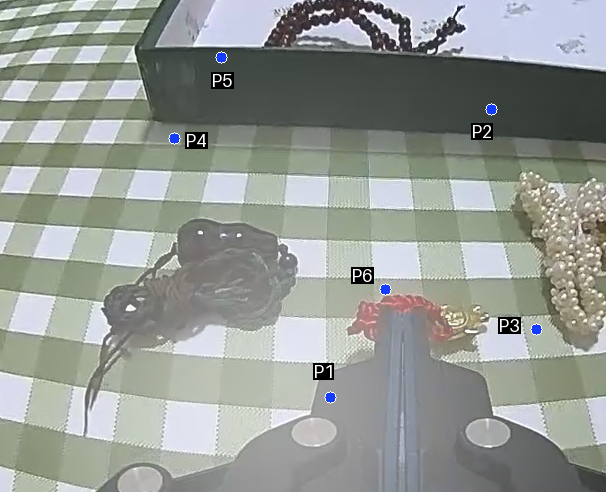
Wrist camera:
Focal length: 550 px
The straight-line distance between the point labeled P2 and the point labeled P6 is 0.085 m.
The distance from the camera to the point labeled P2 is 0.195 m.
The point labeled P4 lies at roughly 0.210 m from the camera.
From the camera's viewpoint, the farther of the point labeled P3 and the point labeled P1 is the point labeled P3.
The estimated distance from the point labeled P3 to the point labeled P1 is 0.084 m.
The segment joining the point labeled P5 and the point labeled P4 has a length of 0.040 m.
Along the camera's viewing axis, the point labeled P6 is 0.164 m out.
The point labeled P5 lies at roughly 0.186 m from the camera.
